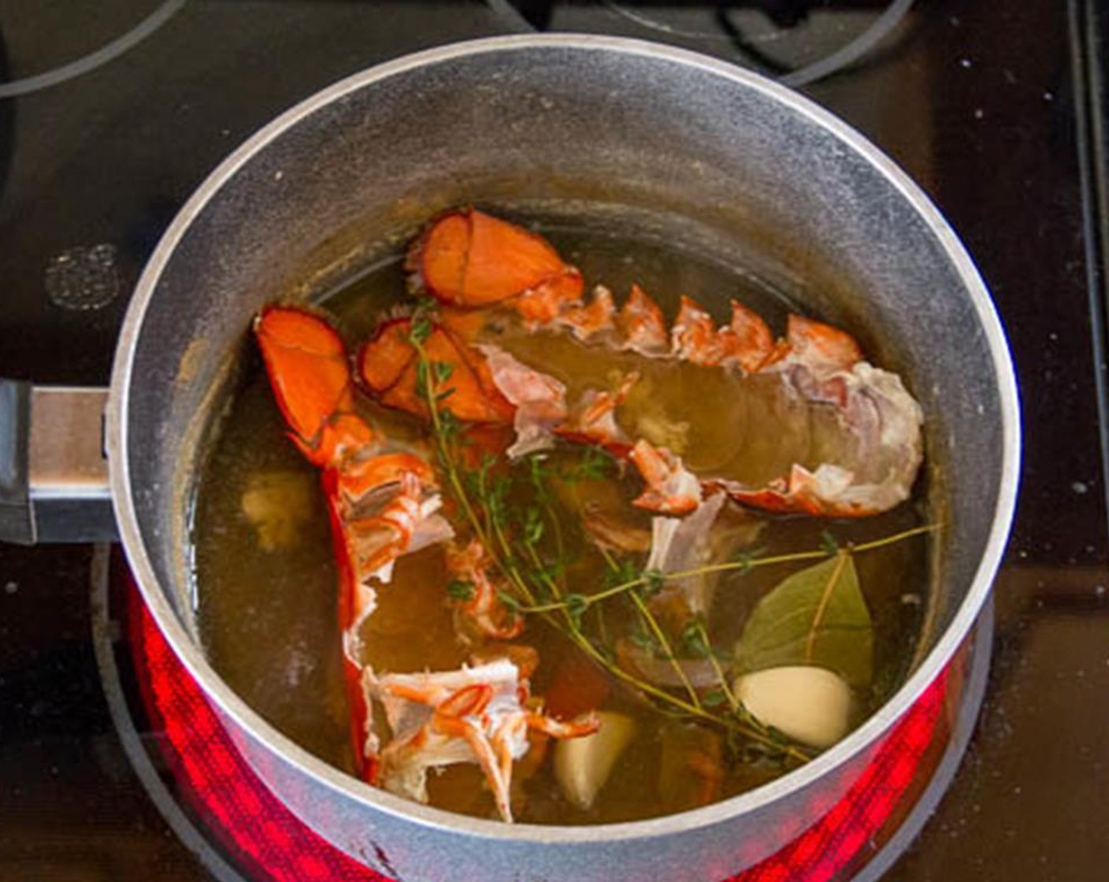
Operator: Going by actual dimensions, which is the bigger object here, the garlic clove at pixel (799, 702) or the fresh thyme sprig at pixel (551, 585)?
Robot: The fresh thyme sprig is bigger.
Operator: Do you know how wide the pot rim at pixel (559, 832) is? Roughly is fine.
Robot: 8 inches wide.
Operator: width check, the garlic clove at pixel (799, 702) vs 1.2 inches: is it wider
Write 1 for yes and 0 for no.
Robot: 0
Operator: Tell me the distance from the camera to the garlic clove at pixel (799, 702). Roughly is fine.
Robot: The garlic clove at pixel (799, 702) sits about 26 inches away.
